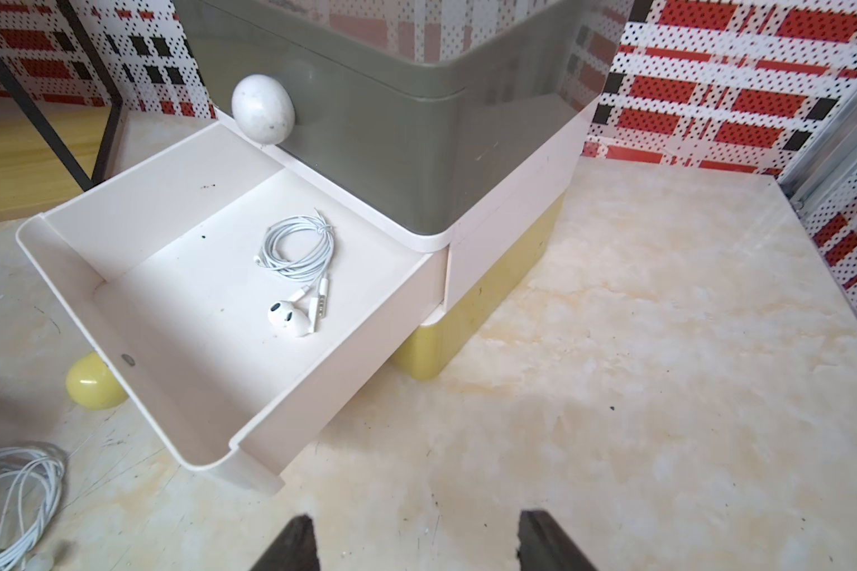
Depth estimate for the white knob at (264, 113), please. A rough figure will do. 0.18 m
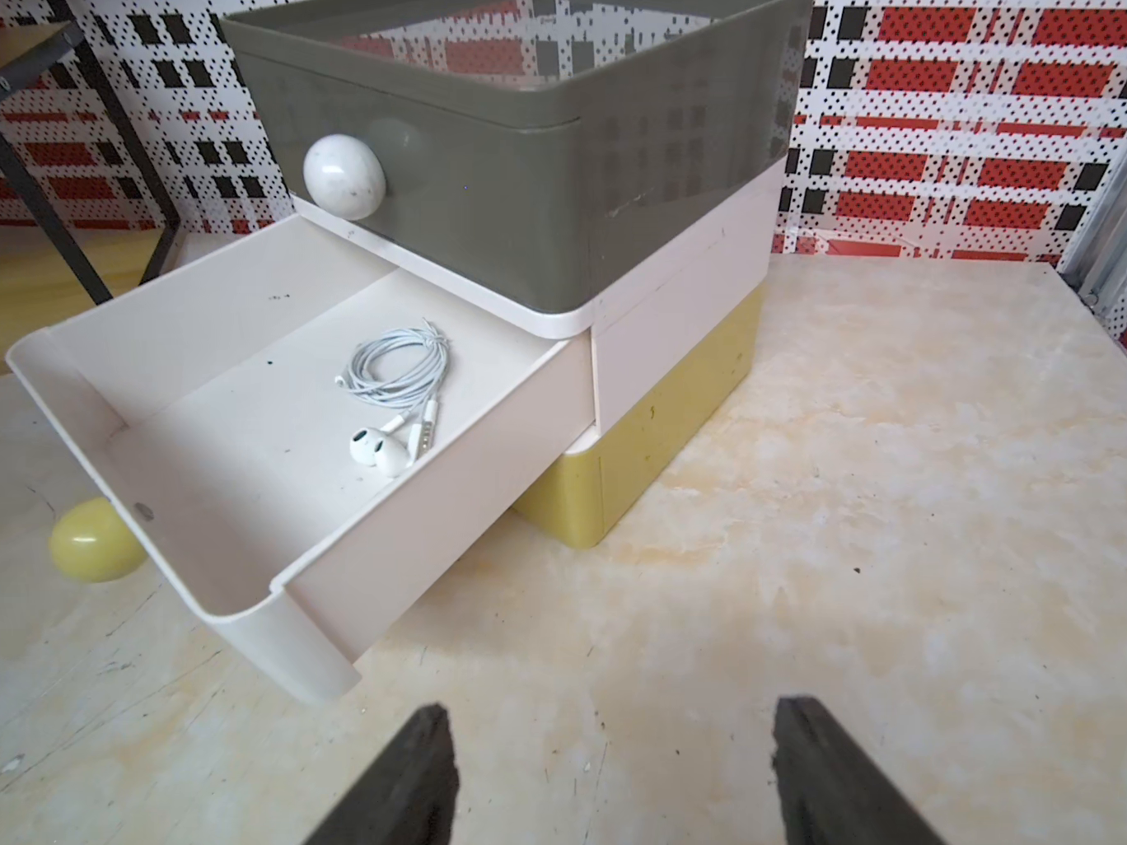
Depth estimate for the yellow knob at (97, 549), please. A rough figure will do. 0.20 m
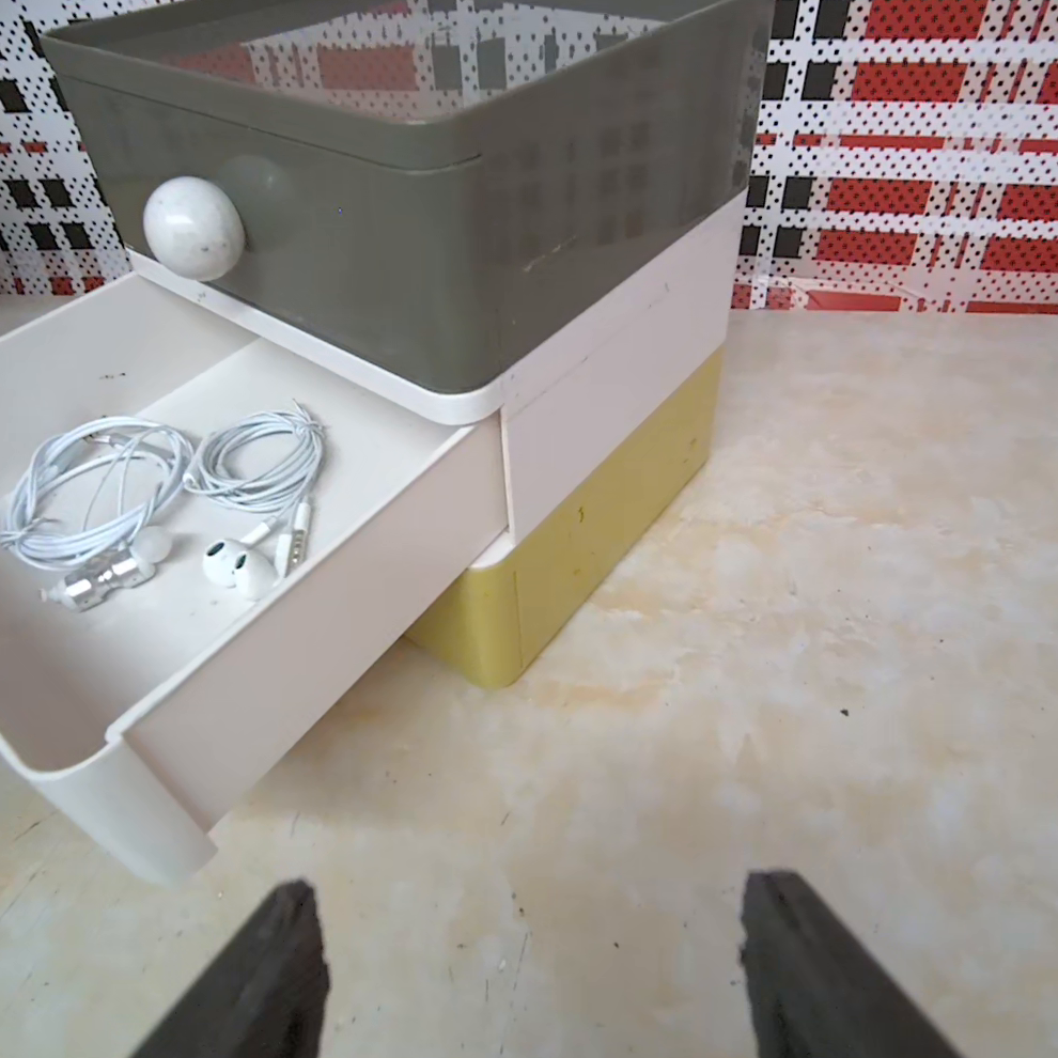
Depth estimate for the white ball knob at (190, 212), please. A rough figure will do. 0.22 m
